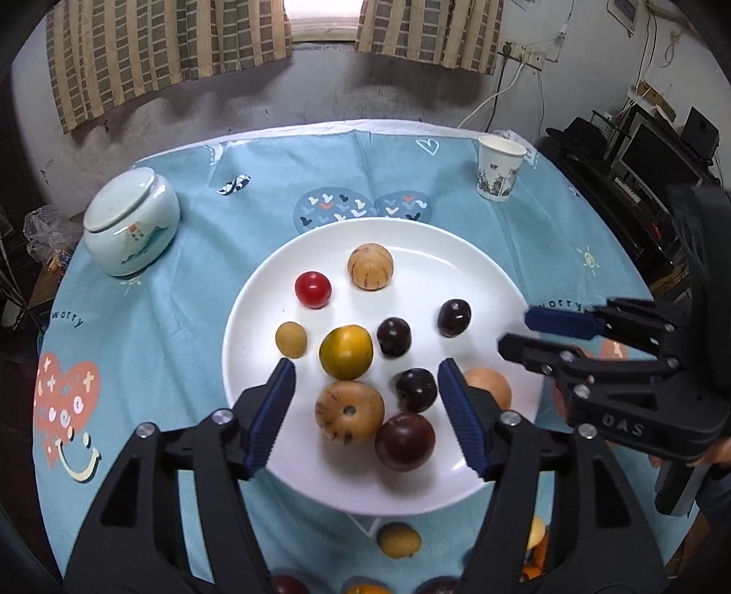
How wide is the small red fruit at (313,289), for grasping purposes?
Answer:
Roughly 1.2 in.
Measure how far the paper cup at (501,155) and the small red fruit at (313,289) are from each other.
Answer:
About 11.5 in.
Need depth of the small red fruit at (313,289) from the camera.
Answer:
Close to 8.8 in.
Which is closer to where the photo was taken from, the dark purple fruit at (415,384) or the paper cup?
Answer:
It's the dark purple fruit.
